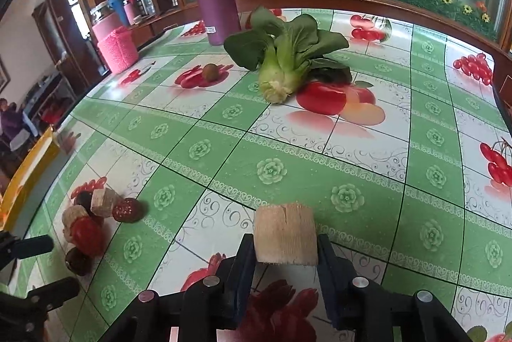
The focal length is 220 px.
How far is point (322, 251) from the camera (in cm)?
9.6
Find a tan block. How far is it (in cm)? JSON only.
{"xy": [285, 239], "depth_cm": 9.6}
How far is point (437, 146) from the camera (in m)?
0.161
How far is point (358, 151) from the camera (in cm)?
16.5
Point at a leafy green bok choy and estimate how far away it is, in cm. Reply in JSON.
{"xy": [285, 52], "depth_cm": 18.5}
